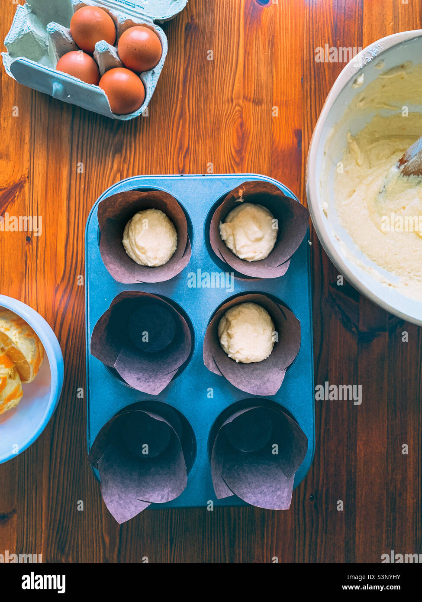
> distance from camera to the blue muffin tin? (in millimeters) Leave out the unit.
475
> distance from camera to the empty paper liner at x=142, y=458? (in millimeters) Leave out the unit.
479
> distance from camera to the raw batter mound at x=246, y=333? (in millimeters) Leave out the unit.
467
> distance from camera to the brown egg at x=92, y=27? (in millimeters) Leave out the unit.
502
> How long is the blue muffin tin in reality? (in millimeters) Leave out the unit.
299
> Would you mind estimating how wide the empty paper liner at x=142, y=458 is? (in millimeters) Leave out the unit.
87
